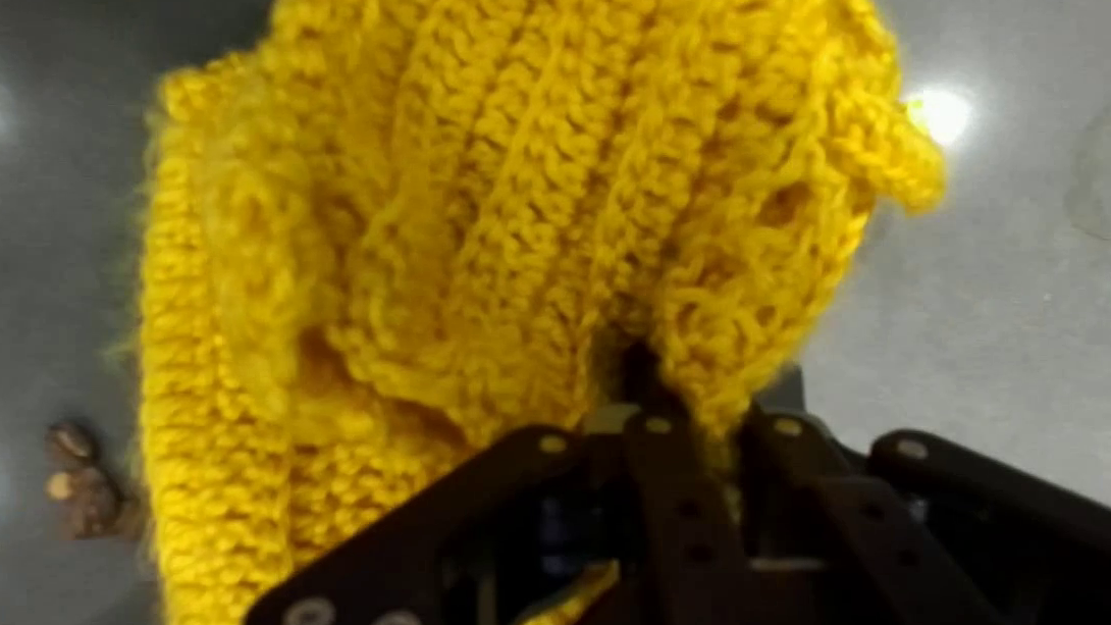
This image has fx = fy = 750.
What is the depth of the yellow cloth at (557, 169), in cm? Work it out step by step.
Actual span ≈ 16.2 cm
Endpoints: (141, 385), (871, 8)
Apparent span = √((871 - 141)² + (385 - 8)²) = 822 px
Depth = focal length × actual span / apparent span = 750 × 16.2 / 822 = 14.8 cm
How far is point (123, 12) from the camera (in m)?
0.172
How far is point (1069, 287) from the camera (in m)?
0.198
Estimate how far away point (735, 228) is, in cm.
13.4
